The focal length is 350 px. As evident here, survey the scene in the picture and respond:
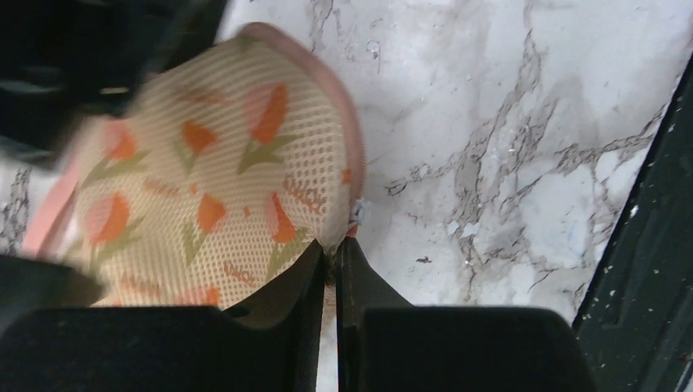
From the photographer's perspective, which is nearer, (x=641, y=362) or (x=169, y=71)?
(x=169, y=71)

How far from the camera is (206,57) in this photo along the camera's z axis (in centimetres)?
13.4

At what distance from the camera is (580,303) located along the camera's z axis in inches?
8.00

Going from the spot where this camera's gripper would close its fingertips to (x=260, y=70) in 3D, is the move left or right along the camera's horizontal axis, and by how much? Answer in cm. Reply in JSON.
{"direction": "left", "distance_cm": 2.6}

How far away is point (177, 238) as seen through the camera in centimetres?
17.5

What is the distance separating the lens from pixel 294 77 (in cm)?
13.2

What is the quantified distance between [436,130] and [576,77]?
0.265 feet

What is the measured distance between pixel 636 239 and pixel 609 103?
0.078m

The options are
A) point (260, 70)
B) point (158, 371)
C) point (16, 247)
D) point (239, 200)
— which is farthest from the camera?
point (16, 247)

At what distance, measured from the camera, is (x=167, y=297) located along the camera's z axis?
176mm

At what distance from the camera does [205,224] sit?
170 millimetres

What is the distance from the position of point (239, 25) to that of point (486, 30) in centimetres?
14.9

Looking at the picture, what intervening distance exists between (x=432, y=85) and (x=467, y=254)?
0.102 meters

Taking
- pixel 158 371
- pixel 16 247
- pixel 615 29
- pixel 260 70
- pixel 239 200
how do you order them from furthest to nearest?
pixel 16 247 → pixel 615 29 → pixel 239 200 → pixel 260 70 → pixel 158 371

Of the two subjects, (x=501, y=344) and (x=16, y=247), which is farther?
(x=16, y=247)

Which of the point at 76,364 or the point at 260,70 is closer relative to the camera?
the point at 76,364

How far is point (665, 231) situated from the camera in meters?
0.194

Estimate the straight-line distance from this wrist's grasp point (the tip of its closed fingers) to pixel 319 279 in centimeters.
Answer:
5.4

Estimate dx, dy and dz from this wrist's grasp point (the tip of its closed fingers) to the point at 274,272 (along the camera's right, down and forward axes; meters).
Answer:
(-0.027, 0.014, 0.012)

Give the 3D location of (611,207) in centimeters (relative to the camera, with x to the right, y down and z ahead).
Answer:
(14.7, 0.4, 19.7)

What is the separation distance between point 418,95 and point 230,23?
126 mm

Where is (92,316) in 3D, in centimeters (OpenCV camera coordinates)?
(-2.4, 1.1, 3.3)

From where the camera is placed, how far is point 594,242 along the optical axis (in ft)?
0.656

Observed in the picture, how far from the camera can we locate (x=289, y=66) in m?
0.133

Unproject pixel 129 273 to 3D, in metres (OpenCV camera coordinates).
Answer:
(-0.111, 0.037, 0.177)

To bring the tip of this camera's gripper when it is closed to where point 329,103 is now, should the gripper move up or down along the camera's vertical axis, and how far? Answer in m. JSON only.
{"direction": "up", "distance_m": 0.054}

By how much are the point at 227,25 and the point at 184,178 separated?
0.375 ft
